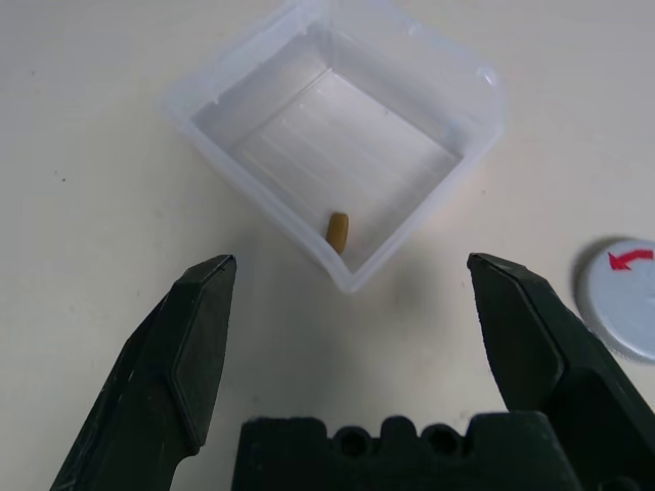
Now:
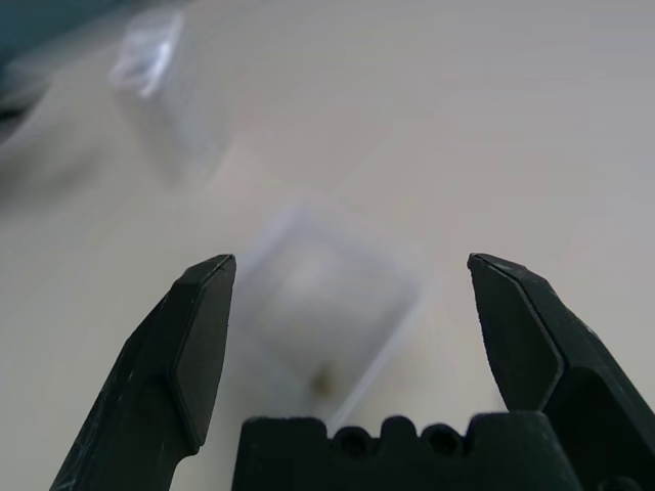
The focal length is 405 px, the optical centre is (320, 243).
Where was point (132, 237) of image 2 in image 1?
[104, 26]
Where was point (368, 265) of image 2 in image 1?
[413, 99]
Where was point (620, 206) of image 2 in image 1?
out of view
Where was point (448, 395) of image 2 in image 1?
hidden
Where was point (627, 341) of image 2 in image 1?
out of view
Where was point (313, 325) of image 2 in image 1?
[334, 164]
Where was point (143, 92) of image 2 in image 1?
out of view
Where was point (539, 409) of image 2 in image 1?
on the gripper
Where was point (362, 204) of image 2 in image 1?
[413, 20]
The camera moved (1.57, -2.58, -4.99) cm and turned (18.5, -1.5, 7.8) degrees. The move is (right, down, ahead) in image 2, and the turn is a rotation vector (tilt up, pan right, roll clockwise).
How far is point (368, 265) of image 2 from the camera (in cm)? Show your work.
Match in image 1: (413, 99)
Lens distortion: small
Corrected for the turn = (413, 99) rotated by (-18.5, 1.5, -7.8) degrees = (407, 224)
Disparity in y = 224 - 265 = -41 px
Pixels from centre = 224 - 243 = -19 px
Depth = (focal length * move down - pixels from centre * move ahead) / disparity = (405 * (-2.58) - (-19) * (-4.99)) / (-41) = (-1044.9 - 94.81) / (-41) = -1139.71 / (-41) = 27.8 cm
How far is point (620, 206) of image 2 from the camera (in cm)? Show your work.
Match in image 1: out of view, so can't triangulate
Estimated depth ≈ 27.0 cm
